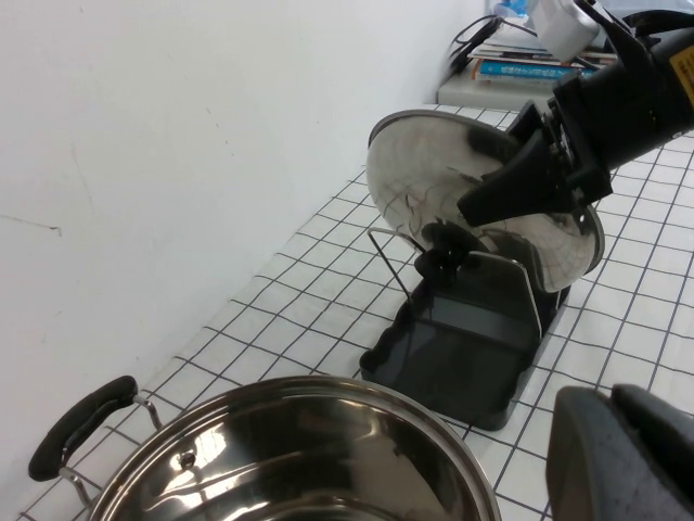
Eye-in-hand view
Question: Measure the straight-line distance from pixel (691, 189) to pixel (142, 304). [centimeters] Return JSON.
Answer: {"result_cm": 66.4}

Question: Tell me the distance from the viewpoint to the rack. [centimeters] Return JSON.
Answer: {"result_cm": 64.6}

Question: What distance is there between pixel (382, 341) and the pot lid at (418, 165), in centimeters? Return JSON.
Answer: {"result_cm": 21.7}

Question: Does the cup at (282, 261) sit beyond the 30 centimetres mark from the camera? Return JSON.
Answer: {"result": null}

